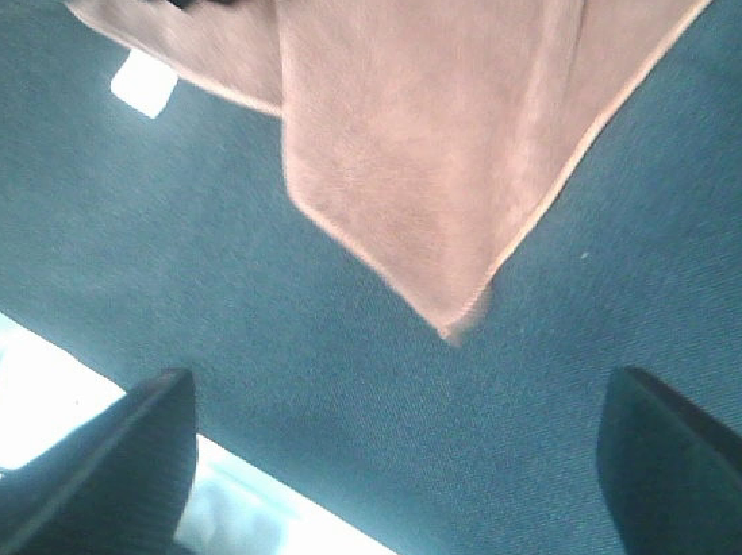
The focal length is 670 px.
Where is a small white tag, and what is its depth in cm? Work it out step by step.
Position in the image: (143, 83)
Edge pixels: (121, 67), (167, 98)
Size in pixels = sqrt((167 - 121)^2 + (98 - 67)^2) = 55 px
True size ≈ 3.2 cm
Depth = focal length * true size / size in pixels = 670 * 3.2 / 55 = 39.0 cm
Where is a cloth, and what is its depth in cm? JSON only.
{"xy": [443, 78], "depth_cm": 33.8}
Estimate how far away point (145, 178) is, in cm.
39.0
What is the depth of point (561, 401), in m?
0.354
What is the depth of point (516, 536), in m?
0.368
